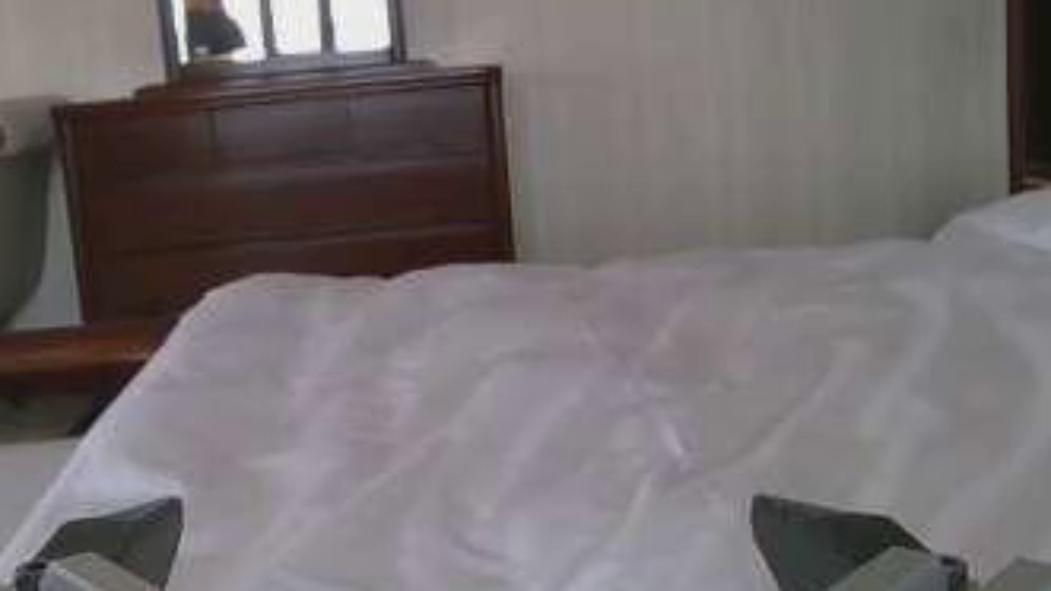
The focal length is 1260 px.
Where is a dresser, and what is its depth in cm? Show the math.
Pixel: (201, 185)
Endpoints: (71, 211), (502, 153)
Size in pixels = sqrt((502 - 71)^2 + (211 - 153)^2) = 435 px
Real size ≈ 113.7 cm
Distance from the camera = focal length * real size / size in pixels = 1260 * 113.7 / 435 = 329.3 cm
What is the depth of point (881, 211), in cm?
380.5
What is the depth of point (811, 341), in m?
1.217
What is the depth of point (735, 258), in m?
1.714
